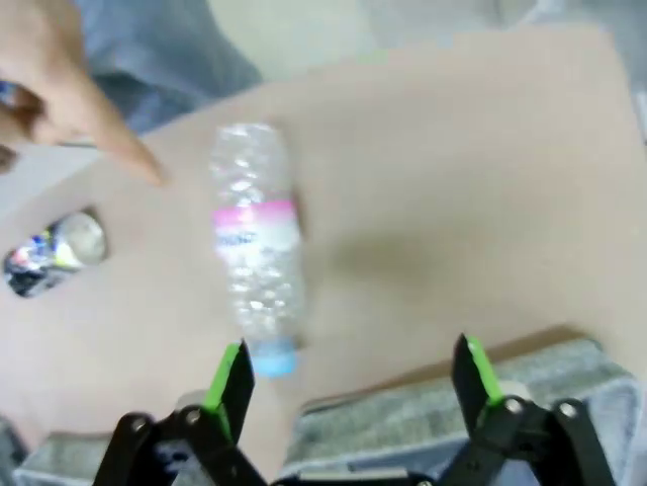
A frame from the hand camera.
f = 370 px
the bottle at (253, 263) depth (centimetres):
22.3
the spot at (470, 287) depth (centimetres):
25.7
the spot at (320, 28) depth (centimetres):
105.1
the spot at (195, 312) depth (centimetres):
28.6
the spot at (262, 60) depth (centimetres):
108.9
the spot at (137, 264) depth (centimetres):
28.5
